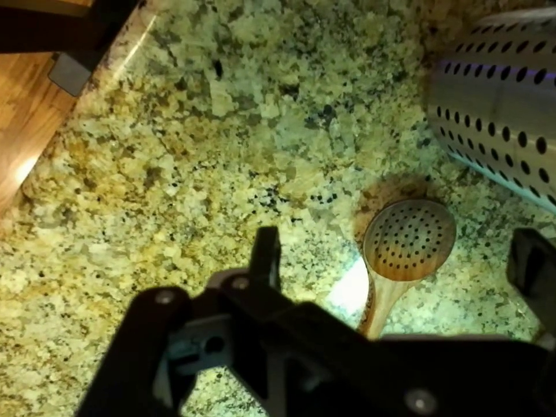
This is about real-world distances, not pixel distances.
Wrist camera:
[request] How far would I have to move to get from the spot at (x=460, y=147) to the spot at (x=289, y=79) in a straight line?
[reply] The actual distance between the spot at (x=460, y=147) and the spot at (x=289, y=79) is close to 0.134 meters.
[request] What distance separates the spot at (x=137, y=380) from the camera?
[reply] The spot at (x=137, y=380) has a depth from the camera of 0.084 meters.
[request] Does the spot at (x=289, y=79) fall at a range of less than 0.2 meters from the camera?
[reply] No
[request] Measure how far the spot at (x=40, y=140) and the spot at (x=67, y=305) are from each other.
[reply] Straight-line distance, the spot at (x=40, y=140) to the spot at (x=67, y=305): 1.026 meters.
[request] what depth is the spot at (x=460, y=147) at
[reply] The image puts the spot at (x=460, y=147) at a depth of 0.284 meters.
